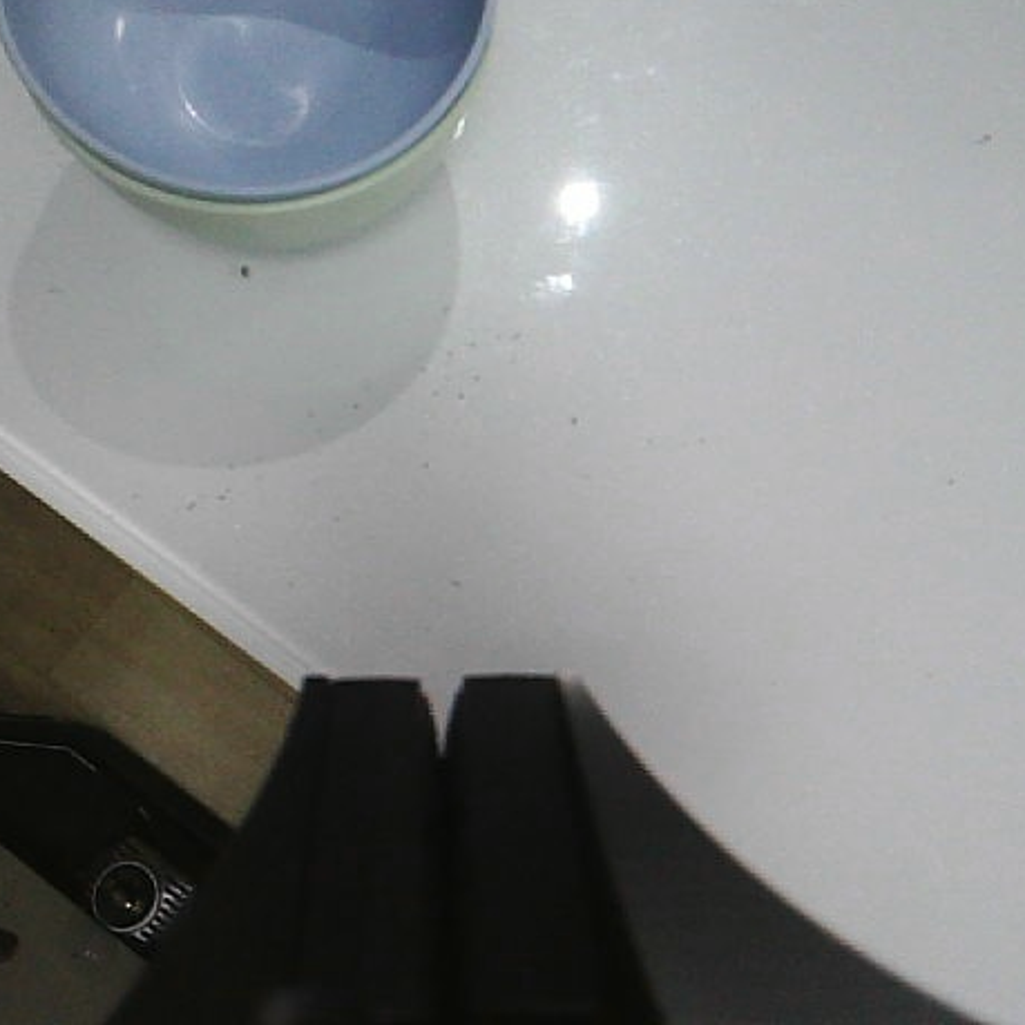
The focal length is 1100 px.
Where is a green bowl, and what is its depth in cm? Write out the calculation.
Pixel: (300, 204)
Endpoints: (34, 99), (461, 99)
Span in the image = 461 - 34 = 427 px
Real span ≈ 11.3 cm
Distance = focal length * real span / span in the image = 1100 * 11.3 / 427 = 29.1 cm
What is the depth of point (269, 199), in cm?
28.8
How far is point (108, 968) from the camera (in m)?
0.777
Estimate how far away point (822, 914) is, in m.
0.286
